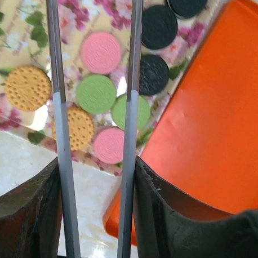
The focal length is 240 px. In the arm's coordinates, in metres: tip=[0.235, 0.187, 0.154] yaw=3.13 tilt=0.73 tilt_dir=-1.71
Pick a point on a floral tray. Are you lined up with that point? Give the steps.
Floral tray: at (13, 40)
Going straight down, the gripper lands at: (87, 128)
Error right in the picture ≈ -0.079 m
Error up in the picture ≈ 0.093 m
Picture right, in the arm's axes = (cos(yaw), sin(yaw)) = (cos(3.13), sin(3.13)) = (-1.000, 0.012)
Picture up, in the arm's axes = (-sin(yaw), cos(yaw)) = (-0.012, -1.000)
Move = error right · picture right + error up · picture up = -0.079 · (-1.000, 0.012) + 0.093 · (-0.012, -1.000) = (0.078, -0.094) m
Target = tip + move = (0.235, 0.187) + (0.078, -0.094) = (0.313, 0.093) m
Distance to move = √(0.078² + (-0.094)²) = 0.122 m
Lined up (within 0.02 m)? 0.122 ≥ 0.02, so no
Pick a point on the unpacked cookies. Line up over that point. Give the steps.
Unpacked cookies: at (95, 94)
Going straight down, the gripper lands at: (87, 128)
Error right in the picture ≈ 0.009 m
Error up in the picture ≈ 0.037 m
Picture right, in the arm's axes = (cos(yaw), sin(yaw)) = (cos(3.13), sin(3.13)) = (-1.000, 0.012)
Picture up, in the arm's axes = (-sin(yaw), cos(yaw)) = (-0.012, -1.000)
Move = error right · picture right + error up · picture up = 0.009 · (-1.000, 0.012) + 0.037 · (-0.012, -1.000) = (-0.009, -0.037) m
Target = tip + move = (0.235, 0.187) + (-0.009, -0.037) = (0.226, 0.150) m
Distance to move = √((-0.009)² + (-0.037)²) = 0.038 m
Lined up before the move (within 0.02 m)? 0.038 ≥ 0.02, so no
